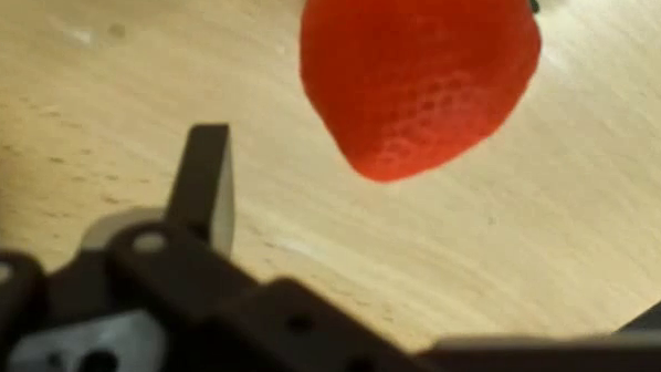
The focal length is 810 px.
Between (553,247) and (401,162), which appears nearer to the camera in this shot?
(401,162)

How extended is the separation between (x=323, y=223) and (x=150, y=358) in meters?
0.11

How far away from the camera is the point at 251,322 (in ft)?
0.29

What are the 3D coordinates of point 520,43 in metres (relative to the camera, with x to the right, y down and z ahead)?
(0.035, -0.026, 0.147)

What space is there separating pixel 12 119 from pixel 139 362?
106 millimetres

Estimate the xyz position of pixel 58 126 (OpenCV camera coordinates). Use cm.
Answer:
(-6.6, -1.4, 19.6)

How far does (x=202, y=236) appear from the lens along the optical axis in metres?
0.12

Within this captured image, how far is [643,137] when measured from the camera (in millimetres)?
210

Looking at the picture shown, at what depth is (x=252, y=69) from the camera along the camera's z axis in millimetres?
190

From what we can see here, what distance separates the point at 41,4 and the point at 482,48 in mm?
99

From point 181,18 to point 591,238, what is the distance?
0.416 ft

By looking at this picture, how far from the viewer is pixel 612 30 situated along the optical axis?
191mm

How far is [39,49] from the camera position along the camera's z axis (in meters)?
0.18

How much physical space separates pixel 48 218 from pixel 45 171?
15 millimetres

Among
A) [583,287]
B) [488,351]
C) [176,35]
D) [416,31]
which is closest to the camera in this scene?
[488,351]

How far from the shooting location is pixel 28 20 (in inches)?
7.09

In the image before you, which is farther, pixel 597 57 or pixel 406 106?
pixel 597 57

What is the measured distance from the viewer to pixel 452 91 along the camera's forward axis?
0.468 ft

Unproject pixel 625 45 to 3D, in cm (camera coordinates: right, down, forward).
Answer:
(7.1, -3.4, 19.4)

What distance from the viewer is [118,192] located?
0.21 metres

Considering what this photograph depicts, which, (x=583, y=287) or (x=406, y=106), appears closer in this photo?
(x=406, y=106)

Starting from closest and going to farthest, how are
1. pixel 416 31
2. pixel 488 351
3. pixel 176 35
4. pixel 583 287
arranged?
pixel 488 351 → pixel 416 31 → pixel 176 35 → pixel 583 287

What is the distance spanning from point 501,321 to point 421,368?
166 mm
